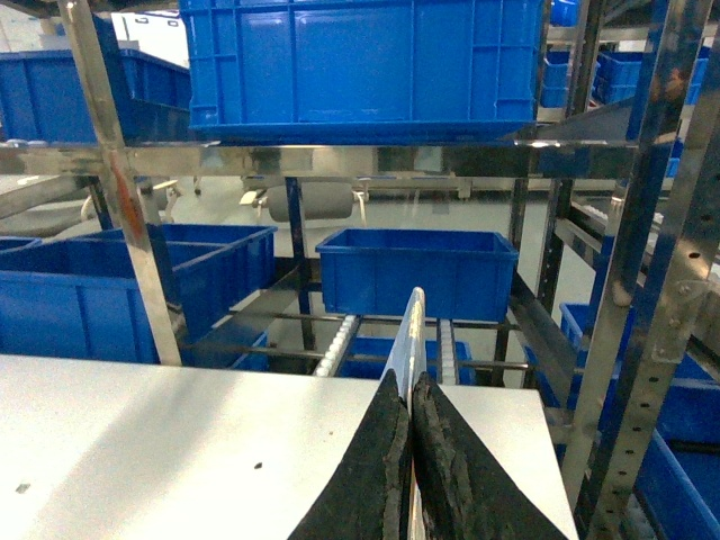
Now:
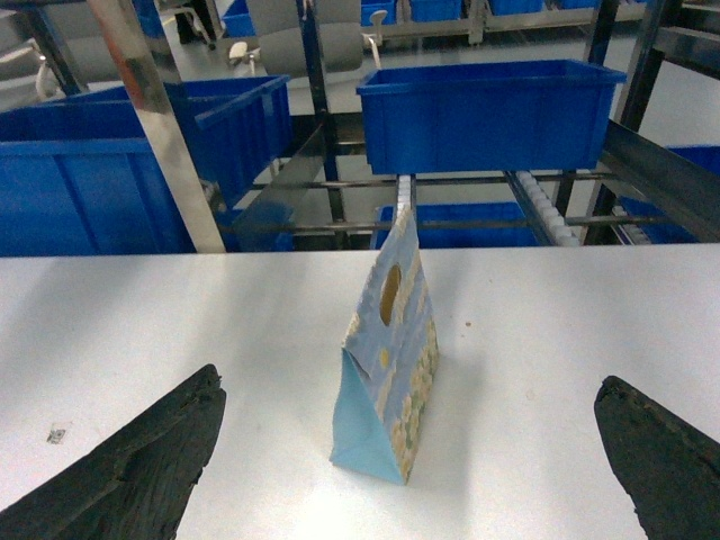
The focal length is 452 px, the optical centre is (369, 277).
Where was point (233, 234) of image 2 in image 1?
[191, 353]
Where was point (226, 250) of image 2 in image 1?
[182, 364]
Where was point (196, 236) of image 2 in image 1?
[161, 353]
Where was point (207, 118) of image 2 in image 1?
[194, 264]
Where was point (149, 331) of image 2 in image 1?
[109, 419]
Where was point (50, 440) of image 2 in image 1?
[17, 491]
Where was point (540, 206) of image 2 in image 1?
[443, 350]
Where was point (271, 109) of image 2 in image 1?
[257, 253]
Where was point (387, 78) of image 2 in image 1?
[350, 237]
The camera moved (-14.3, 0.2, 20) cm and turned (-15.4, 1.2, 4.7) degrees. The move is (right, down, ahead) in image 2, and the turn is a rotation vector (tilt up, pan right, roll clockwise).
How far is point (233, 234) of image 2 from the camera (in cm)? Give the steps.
Match in image 1: (191, 353)
Lens distortion: small
With the camera's turn undone = (191, 353) rotated by (15.4, -1.2, -4.7) degrees = (184, 246)
Disparity in x = 184 - 233 = -49 px
Pixels from centre = 184 - 369 = -185 px
Depth = (focal length × move right - pixels from centre × move ahead) / disparity = (452 × (-14.3) - (-185) × 20) / (-49) = (-6463.6 - (-3700)) / (-49) = -2763.6 / (-49) = 56.4 cm
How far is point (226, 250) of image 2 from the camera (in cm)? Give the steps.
Match in image 1: (182, 364)
Lens distortion: small
With the camera's turn undone = (182, 364) rotated by (15.4, -1.2, -4.7) degrees = (177, 257)
Disparity in x = 177 - 226 = -49 px
Pixels from centre = 177 - 369 = -192 px
Depth = (focal length × move right - pixels from centre × move ahead) / disparity = (452 × (-14.3) - (-192) × 20) / (-49) = (-6463.6 - (-3840)) / (-49) = -2623.6 / (-49) = 53.5 cm
